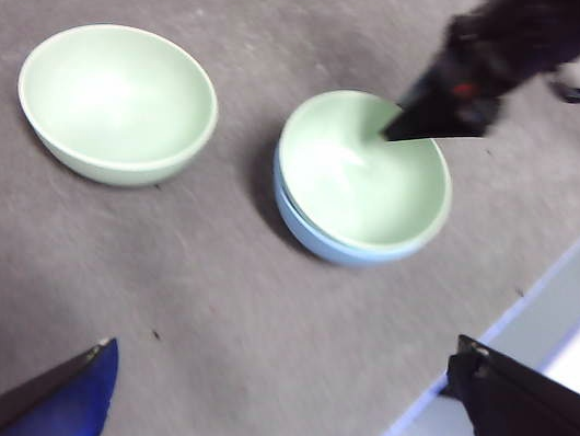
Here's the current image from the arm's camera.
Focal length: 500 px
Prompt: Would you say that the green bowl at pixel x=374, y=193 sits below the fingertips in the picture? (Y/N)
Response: N

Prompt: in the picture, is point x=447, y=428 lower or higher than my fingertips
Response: lower

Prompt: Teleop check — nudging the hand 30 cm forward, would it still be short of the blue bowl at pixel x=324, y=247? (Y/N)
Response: N

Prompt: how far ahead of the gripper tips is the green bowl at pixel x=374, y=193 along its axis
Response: 31.3 cm

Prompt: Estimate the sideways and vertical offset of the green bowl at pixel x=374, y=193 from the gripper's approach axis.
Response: right: 7.7 cm, down: 3.2 cm

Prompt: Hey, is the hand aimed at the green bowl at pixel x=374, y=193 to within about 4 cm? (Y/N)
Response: N

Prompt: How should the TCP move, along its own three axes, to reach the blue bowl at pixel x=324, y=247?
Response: right: 2.8 cm, down: 5.2 cm, forward: 23.1 cm

